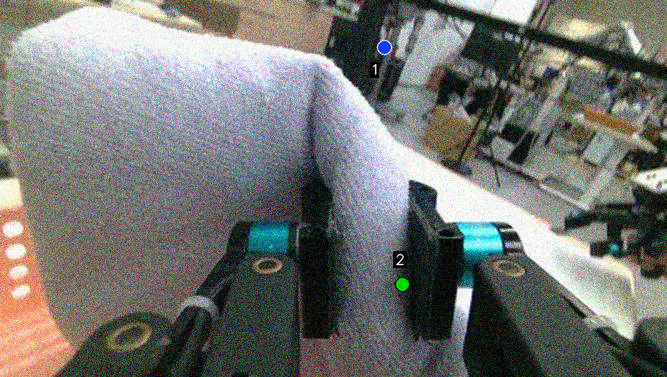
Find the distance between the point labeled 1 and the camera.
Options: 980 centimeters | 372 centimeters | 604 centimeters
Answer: 372 centimeters
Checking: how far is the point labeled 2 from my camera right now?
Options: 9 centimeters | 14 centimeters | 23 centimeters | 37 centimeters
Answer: 9 centimeters
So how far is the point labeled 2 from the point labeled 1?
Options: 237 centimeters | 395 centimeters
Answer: 395 centimeters
